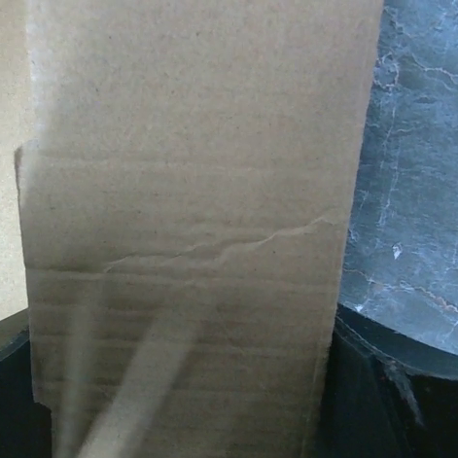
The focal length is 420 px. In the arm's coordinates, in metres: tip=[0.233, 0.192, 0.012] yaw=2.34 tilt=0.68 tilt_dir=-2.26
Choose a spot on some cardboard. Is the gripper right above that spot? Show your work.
Cardboard: at (189, 160)
Spot straight below the gripper: (186, 281)
Gap right in the image ≈ 0.008 m
Gap up in the image ≈ 0.045 m
Image right, in the arm's axes = (cos(yaw), sin(yaw)) = (cos(2.34), sin(2.34)) = (-0.696, 0.718)
Image up, in the arm's axes = (-sin(yaw), cos(yaw)) = (-0.718, -0.696)
Move = gap right · image right + gap up · image up = 0.008 · (-0.696, 0.718) + 0.045 · (-0.718, -0.696) = (-0.038, -0.026) m
Goal = tip + move = (0.233, 0.192) + (-0.038, -0.026) = (0.195, 0.166) m
Length of the move = √((-0.038)² + (-0.026)²) = 0.046 m
Lined up (within 0.02 m)? 0.046 ≥ 0.02, so no
